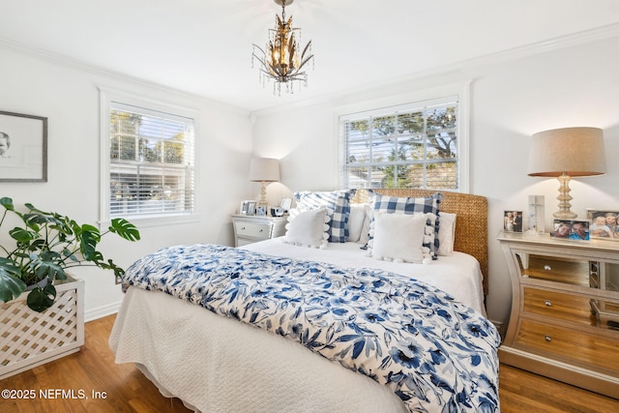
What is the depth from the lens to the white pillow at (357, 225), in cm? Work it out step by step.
Edges: (359, 203), (352, 242)
Physical size parallel to the image plane ≈ 37.5 cm
Size in the image = √((359 - 352)² + (242 - 203)²) = 40 px
Focal length ≈ 290 px
Distance = focal length × physical size / size in the image = 290 × 37.5 / 40 = 271.9 cm
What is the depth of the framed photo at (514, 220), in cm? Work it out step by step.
Edges: (513, 210), (513, 232)
Physical size parallel to the image plane ≈ 16.9 cm
Size in the image = 232 - 210 = 22 px
Distance = focal length × physical size / size in the image = 290 × 16.9 / 22 = 222.8 cm
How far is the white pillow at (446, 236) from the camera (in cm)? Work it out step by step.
Edges: (447, 212), (445, 256)
Physical size parallel to the image plane ≈ 35.7 cm
Size in the image = √((447 - 445)² + (256 - 212)²) = 44 px
Distance = focal length × physical size / size in the image = 290 × 35.7 / 44 = 235.3 cm
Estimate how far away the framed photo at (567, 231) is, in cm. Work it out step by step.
Edges: (551, 229), (589, 232)
Physical size parallel to the image plane ≈ 25.9 cm
Size in the image = √((589 - 551)² + (232 - 229)²) = 38 px
Distance = focal length × physical size / size in the image = 290 × 25.9 / 38 = 197.7 cm
